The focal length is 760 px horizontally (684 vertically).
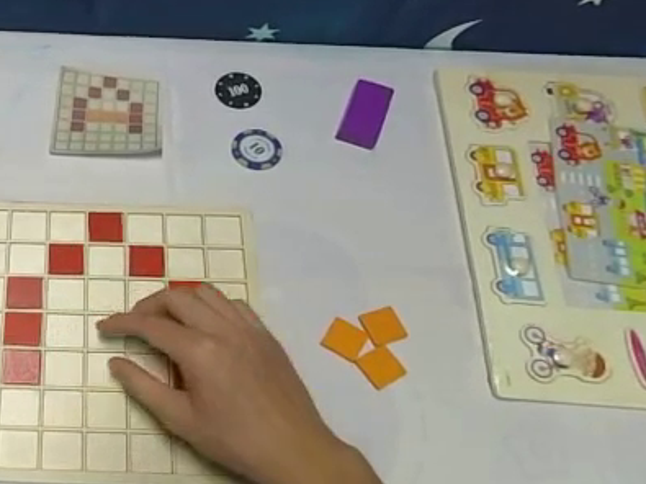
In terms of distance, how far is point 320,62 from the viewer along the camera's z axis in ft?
2.28

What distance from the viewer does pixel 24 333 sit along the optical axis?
1.690ft

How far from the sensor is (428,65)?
2.354 feet

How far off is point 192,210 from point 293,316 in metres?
0.11

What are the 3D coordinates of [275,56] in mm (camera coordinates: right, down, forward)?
(-37, -179, 685)

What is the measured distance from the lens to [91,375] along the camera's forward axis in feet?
1.71

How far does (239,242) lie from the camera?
59.7 centimetres

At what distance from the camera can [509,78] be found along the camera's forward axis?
728mm

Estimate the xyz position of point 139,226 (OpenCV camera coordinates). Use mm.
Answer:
(-132, -11, 577)

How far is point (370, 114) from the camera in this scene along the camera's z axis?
0.67m

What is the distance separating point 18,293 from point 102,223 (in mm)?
88

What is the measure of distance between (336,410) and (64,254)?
0.725ft

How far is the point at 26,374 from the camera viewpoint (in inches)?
19.77

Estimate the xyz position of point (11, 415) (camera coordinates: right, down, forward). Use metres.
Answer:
(-0.201, 0.134, 0.492)

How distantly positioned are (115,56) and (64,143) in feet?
0.34

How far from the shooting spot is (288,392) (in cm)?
48.1

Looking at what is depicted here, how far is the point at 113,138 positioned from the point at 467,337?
0.30 meters
